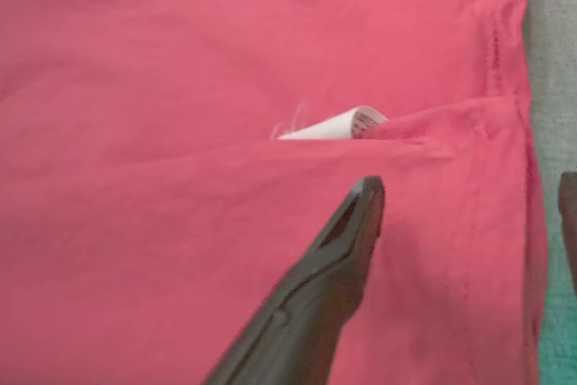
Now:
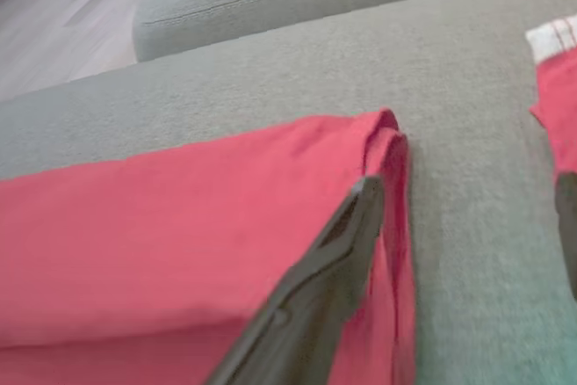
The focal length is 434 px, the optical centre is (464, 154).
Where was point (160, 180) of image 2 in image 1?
out of view
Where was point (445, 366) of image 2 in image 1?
[560, 107]
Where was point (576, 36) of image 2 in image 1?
out of view
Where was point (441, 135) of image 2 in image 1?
out of view
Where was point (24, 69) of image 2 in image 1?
out of view
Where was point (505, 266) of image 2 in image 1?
out of view
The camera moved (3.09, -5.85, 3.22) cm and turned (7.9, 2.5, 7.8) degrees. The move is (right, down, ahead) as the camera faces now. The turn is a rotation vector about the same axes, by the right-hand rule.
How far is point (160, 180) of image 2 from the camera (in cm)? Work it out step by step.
Match in image 1: out of view, so can't triangulate
Depth by eye ≈ 17.7 cm
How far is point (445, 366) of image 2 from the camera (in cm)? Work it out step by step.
Match in image 1: (560, 107)
Lens distortion: small
With the camera's turn undone = (560, 107) rotated by (-7.9, -2.5, -7.8) degrees = (537, 156)
Disparity in y = 156 − 366 = -210 px
Pixels from centre = 156 − 154 = 2 px
Depth = (focal length × move down − pixels from centre × move ahead) / disparity = (434 × (-5.85) − 2 × 3.22) / (-210) = (-2538.9 − 6.44) / (-210) = -2545.34 / (-210) = 12.1 cm
